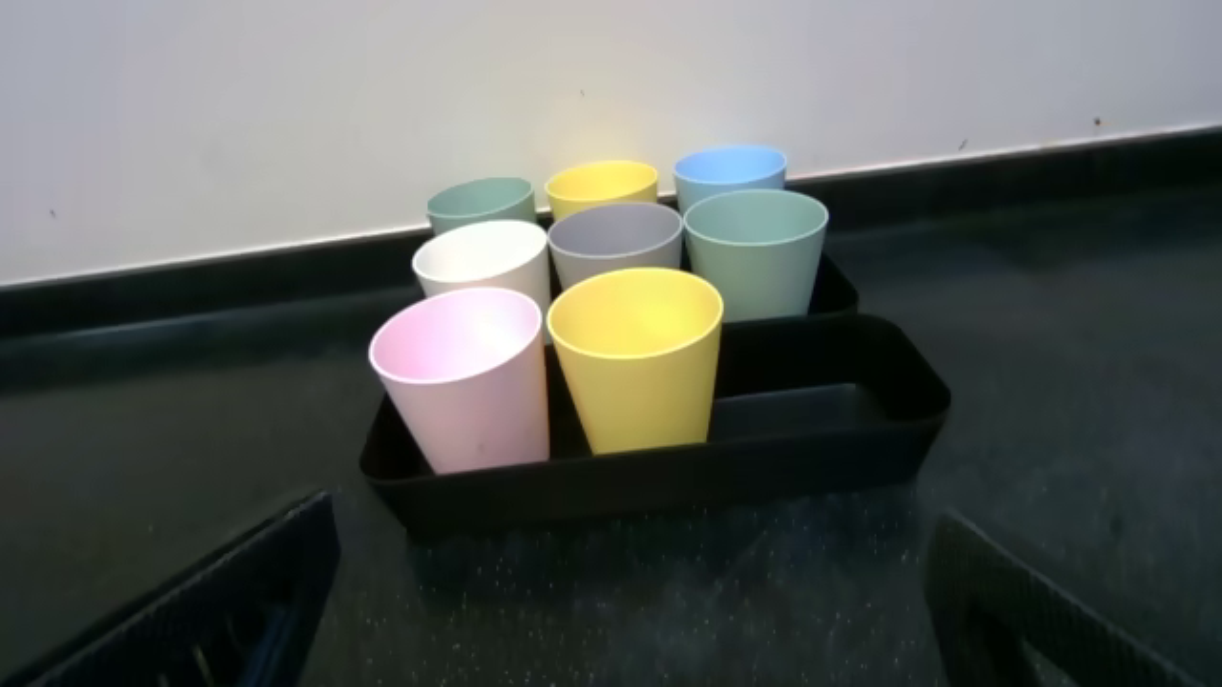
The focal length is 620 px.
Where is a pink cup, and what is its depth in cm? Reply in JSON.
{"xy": [464, 382], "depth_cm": 24.1}
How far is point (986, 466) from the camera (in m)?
0.280
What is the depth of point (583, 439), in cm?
30.6
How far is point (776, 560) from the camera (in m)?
0.253
